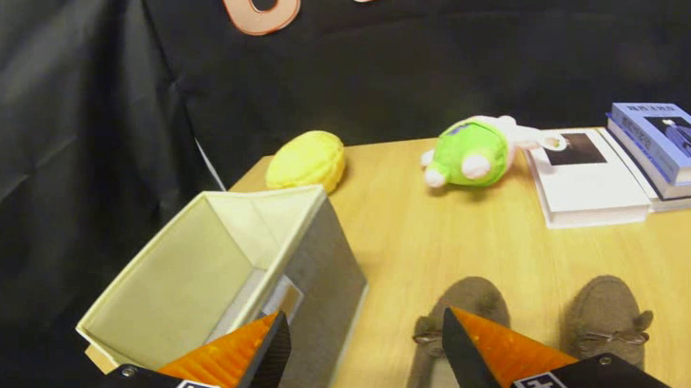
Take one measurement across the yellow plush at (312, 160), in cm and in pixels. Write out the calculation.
Physical size ≈ 14.3 cm
Opposite edges: (272, 158), (346, 163)
Apparent size = √((346 − 272)² + (163 − 158)²) = 74 px
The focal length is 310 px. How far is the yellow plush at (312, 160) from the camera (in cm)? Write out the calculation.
Distance = focal length × physical size ÷ apparent size = 310 × 14.3 ÷ 74 = 59.9 cm
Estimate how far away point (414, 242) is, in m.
0.431
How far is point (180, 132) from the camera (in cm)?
93.0
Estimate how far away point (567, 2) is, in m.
0.469
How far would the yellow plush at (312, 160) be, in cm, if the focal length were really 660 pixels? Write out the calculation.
Distance = focal length × physical size ÷ apparent size = 660 × 14.3 ÷ 74 = 127.5 cm
